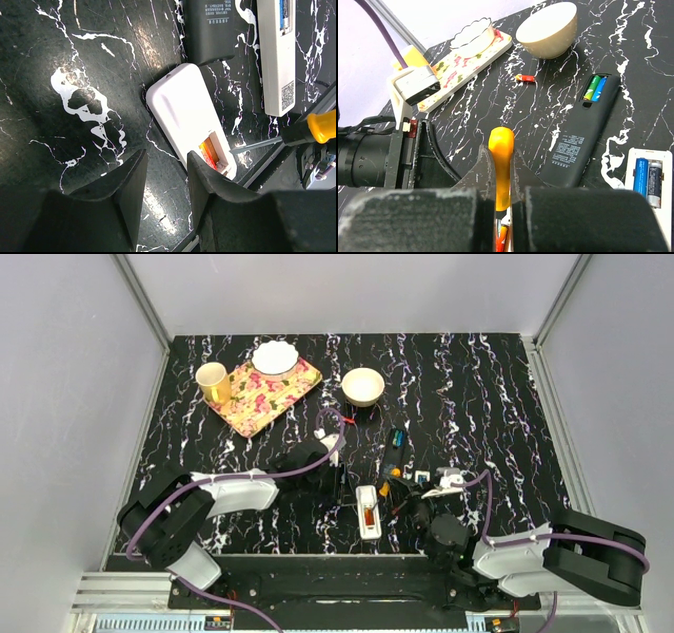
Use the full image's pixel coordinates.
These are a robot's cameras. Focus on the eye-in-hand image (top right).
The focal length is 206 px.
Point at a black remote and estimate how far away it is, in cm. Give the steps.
Pixel: (581, 136)
Endpoints: (565, 122), (598, 138)
Size in pixels = sqrt((598 - 565)^2 + (138 - 122)^2) = 37 px
True size ≈ 4.6 cm
Depth = focal length * true size / size in pixels = 206 * 4.6 / 37 = 25.6 cm
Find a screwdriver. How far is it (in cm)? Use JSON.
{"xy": [502, 152], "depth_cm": 12.3}
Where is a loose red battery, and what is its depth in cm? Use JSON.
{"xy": [526, 79], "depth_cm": 38.9}
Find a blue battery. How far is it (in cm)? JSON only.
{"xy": [641, 176], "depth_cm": 19.0}
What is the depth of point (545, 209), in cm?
3.4
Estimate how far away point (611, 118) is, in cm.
26.4
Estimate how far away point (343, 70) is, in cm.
63.8
